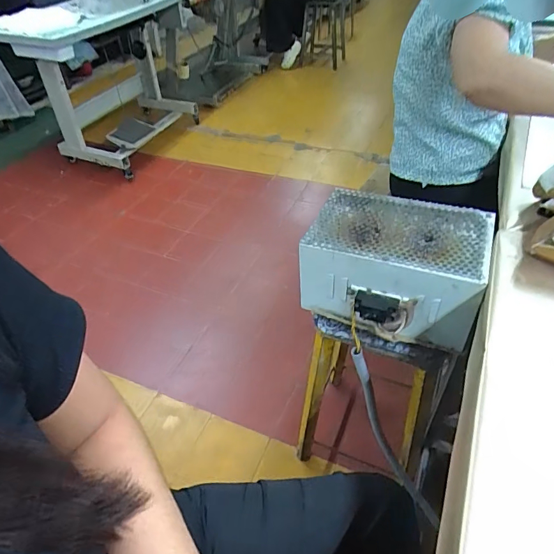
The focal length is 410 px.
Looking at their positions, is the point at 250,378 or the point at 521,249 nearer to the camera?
the point at 521,249

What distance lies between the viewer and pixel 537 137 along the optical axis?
31.27 inches

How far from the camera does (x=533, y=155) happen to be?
78.9 cm

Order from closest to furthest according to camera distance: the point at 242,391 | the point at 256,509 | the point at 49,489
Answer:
the point at 49,489
the point at 256,509
the point at 242,391

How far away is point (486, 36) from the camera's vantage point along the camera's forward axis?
1.974 feet

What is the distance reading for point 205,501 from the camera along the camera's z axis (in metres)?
0.56

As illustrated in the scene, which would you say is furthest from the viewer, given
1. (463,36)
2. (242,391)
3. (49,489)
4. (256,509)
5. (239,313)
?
(239,313)

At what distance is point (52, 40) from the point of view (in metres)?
1.81

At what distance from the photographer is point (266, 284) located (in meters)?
1.69

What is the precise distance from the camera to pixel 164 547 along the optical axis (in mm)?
301

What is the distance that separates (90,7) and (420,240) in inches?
87.53

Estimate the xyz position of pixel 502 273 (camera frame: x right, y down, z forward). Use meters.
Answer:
(0.336, -0.005, 0.610)

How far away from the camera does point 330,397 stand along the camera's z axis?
1260 millimetres

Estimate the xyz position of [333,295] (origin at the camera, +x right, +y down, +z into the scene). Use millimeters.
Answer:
(103, 34, 748)

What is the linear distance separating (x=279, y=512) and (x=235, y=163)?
2.15m

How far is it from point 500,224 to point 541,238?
8.2cm

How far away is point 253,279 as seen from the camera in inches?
68.13

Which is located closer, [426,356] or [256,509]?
[256,509]

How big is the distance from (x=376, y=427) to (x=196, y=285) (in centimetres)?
100.4

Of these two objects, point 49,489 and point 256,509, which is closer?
point 49,489

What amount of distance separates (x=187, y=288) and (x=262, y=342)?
40.0 cm

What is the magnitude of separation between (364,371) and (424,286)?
22.1 centimetres

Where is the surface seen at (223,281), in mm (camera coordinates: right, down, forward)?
(-228, 18, 1757)
